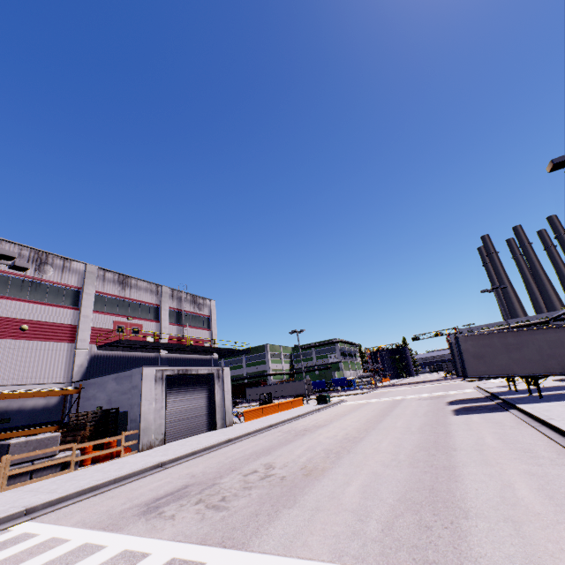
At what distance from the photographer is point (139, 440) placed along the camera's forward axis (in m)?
16.8

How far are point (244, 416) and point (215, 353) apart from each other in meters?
12.2

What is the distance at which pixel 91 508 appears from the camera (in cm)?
875

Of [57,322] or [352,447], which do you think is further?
[57,322]

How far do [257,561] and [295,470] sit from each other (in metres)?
5.39

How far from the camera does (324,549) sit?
4.95m

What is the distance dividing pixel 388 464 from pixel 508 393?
57.5 feet

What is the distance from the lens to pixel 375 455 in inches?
408

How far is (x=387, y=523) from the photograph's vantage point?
553cm

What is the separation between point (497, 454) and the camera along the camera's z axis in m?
8.64

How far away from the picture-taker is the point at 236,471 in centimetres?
1070

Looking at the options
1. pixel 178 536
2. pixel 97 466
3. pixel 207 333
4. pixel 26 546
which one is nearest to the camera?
pixel 178 536

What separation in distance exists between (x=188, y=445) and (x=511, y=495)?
52.4ft

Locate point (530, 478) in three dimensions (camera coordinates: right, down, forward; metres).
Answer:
(5.80, 4.60, 6.62)

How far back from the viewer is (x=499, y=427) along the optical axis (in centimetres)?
1191

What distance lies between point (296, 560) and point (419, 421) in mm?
13685

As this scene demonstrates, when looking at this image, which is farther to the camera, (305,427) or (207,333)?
(207,333)

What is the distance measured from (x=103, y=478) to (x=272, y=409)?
2063cm

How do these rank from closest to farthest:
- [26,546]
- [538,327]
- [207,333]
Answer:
[26,546], [538,327], [207,333]

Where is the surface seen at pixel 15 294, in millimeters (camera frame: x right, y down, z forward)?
(-19113, 853, 20219)

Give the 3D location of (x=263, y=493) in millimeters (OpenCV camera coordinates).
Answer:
(-539, 5999, 8016)

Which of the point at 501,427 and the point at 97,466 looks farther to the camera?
the point at 97,466

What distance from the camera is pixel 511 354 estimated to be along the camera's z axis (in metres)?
17.2
